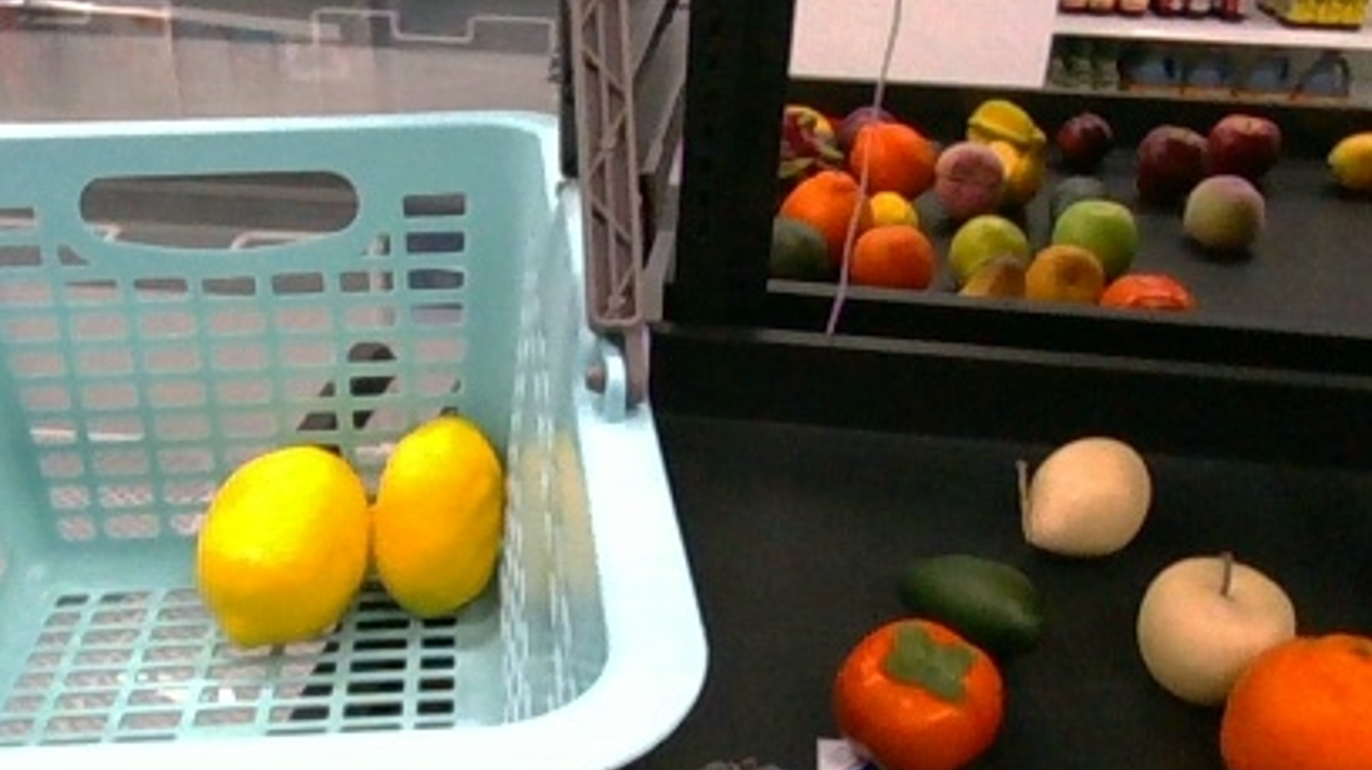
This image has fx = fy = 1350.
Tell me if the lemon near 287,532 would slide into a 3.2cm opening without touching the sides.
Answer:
no
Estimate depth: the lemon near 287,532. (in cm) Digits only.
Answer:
50.6
